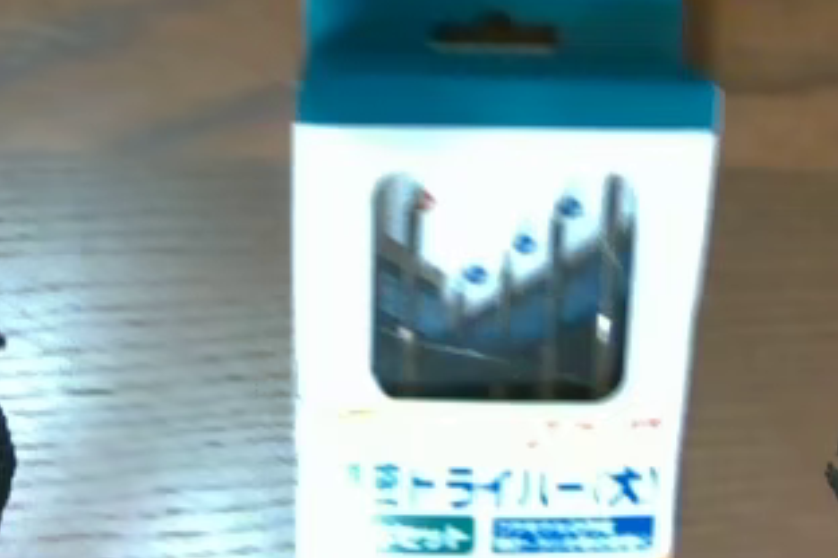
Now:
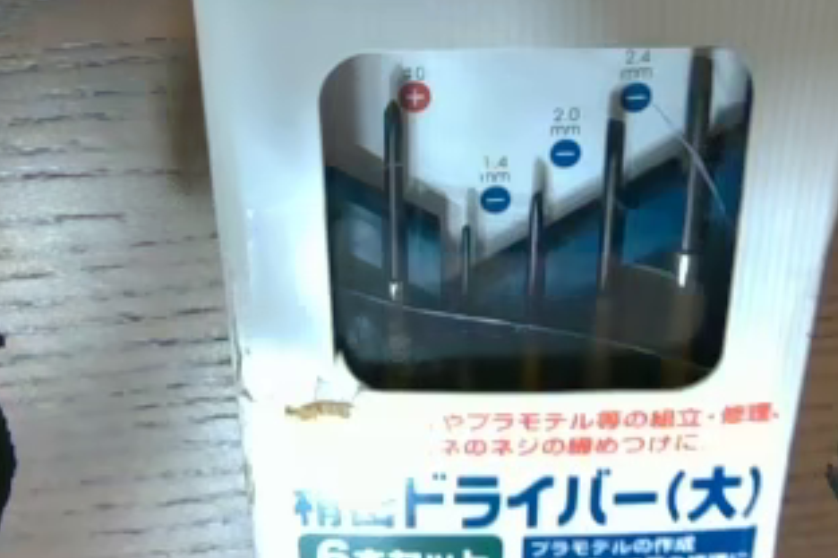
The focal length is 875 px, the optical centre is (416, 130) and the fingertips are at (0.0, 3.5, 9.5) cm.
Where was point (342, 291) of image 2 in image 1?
[377, 331]
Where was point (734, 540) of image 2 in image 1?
[640, 525]
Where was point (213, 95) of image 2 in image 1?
[300, 197]
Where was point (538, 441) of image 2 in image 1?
[502, 441]
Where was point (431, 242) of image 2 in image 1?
[434, 301]
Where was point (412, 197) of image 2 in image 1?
[419, 270]
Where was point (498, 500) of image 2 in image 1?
[474, 487]
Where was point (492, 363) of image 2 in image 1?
[472, 385]
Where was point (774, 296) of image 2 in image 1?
[660, 343]
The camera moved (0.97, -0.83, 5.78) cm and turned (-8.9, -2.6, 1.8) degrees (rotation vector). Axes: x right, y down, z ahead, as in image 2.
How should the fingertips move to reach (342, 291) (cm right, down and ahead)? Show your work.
Match in image 1: (377, 331)
Lens distortion: small
Without the rotation = (377, 331) rotated by (8.9, 2.6, -1.8) degrees = (421, 192)
Shift in y = 192 − 291 = -99 px
Pixels from centre = 192 − 130 = 62 px
Depth = (focal length × move down − pixels from centre × move ahead) ÷ shift = (875 × (-0.83) − 62 × 5.78) ÷ (-99) = (-726.25 − 358.36) ÷ (-99) = -1084.61 ÷ (-99) = 11.0 cm
Right of the camera = (x − centre x) × depth ÷ focal length = (342 − 416) × 11.0 ÷ 875 = -0.9 cm
Down from the camera = (y − centre y) × depth ÷ focal length = (291 − 130) × 11.0 ÷ 875 = 2.0 cm
From the fingertips = (right, down, depth) − fingertips = (-0.9, 2.0, 11.0) − (0.0, 3.5, 9.5) = (-0.9, -1.5, 1.5) cm
Between the fingers? no
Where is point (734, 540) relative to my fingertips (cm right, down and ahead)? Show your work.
Match in image 1: (640, 525)
Lens distortion: small
Without the rotation = (640, 525) rotated by (8.9, 2.6, -1.8) degrees = (679, 367)
Shift in y = 367 − 540 = -173 px
Pixels from centre = 367 − 130 = 237 px
Depth = (focal length × move down − pixels from centre × move ahead) ÷ shift = (875 × (-0.83) − 237 × 5.78) ÷ (-173) = (-726.25 − 1369.86) ÷ (-173) = -2096.11 ÷ (-173) = 12.1 cm
Right of the camera = (x − centre x) × depth ÷ focal length = (734 − 416) × 12.1 ÷ 875 = 4.4 cm
Down from the camera = (y − centre y) × depth ÷ focal length = (540 − 130) × 12.1 ÷ 875 = 5.7 cm
From the fingertips = (right, down, depth) − fingertips = (4.4, 5.7, 12.1) − (0.0, 3.5, 9.5) = (4.4, 2.2, 2.6) cm
Between the fingers? no
